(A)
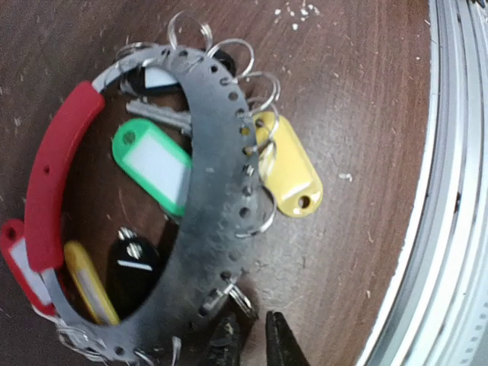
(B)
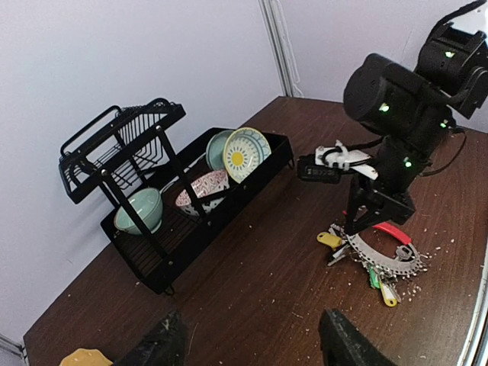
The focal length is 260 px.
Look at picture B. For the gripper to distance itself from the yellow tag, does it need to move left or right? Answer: Left
